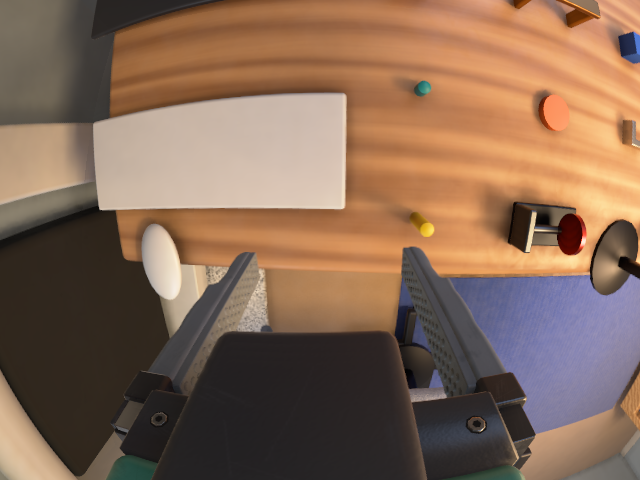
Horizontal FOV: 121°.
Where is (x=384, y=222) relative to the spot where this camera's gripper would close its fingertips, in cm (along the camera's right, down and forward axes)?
(7.6, -3.5, 20.6)

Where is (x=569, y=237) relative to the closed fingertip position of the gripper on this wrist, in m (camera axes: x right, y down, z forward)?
(0.323, -0.016, 0.137)

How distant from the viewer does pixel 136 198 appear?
1.233ft

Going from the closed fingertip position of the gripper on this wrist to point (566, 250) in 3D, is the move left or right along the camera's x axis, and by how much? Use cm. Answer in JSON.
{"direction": "right", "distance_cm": 32.3}

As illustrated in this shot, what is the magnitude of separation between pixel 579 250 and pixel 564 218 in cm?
5.1

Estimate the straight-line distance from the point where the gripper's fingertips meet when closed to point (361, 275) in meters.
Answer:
1.045

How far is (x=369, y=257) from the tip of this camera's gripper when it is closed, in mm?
229

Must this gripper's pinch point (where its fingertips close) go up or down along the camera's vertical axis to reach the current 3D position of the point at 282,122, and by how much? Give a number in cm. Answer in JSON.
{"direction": "up", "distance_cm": 15.0}

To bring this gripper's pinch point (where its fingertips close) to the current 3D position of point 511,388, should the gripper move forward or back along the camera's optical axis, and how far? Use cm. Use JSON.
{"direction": "back", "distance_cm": 10.5}

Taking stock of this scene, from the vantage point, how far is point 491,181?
1.136ft

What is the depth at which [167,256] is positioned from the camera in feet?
1.246

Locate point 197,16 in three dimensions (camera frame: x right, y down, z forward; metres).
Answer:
(-0.166, -0.303, 0.310)

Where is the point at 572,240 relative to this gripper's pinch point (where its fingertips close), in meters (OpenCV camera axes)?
(0.323, -0.012, 0.131)

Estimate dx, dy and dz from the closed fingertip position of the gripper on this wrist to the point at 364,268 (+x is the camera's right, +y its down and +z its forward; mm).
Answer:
(53, 24, 227)

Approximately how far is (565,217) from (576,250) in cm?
5.0

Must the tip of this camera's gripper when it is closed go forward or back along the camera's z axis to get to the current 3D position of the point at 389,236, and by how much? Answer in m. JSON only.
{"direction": "forward", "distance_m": 0.211}

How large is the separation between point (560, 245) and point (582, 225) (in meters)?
0.052

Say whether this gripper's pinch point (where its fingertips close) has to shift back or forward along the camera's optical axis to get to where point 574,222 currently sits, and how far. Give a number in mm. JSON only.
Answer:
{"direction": "forward", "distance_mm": 126}

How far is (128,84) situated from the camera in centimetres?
34.2

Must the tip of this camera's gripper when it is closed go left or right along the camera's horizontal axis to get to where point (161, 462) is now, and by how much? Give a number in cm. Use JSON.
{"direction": "left", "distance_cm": 2.4}
